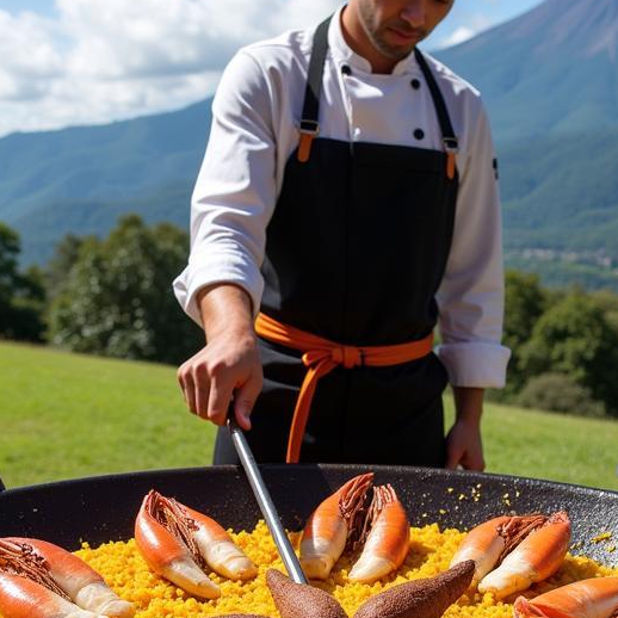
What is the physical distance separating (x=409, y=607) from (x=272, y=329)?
3.75 feet

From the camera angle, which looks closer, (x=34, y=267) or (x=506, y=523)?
(x=506, y=523)

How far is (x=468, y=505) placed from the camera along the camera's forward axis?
2.03 m

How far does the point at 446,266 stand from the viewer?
267cm

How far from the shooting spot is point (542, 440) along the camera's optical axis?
34.1 ft

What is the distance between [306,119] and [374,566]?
1172 millimetres

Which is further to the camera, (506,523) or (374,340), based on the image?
(374,340)

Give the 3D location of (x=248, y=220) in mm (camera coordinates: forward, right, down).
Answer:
(2206, -140, -205)

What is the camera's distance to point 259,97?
2.37 metres

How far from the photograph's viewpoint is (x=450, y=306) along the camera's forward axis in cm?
268

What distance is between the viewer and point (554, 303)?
145ft

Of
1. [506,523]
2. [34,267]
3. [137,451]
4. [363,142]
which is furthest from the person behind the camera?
[34,267]

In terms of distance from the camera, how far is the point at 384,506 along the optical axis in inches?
73.0

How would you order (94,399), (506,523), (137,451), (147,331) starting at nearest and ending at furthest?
(506,523) → (137,451) → (94,399) → (147,331)

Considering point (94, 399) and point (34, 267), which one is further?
point (34, 267)

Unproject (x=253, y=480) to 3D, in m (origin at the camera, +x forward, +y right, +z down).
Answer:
(1.74, -0.11, 0.33)

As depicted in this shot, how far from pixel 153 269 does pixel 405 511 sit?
3771 cm

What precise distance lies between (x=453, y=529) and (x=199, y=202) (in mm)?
964

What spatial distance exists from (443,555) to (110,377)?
13795 mm

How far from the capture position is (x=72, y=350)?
1524 inches

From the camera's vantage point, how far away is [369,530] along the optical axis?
6.10 feet

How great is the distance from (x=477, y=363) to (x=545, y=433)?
9.04 m

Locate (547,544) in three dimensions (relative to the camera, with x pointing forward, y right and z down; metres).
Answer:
(1.70, 0.45, 0.44)
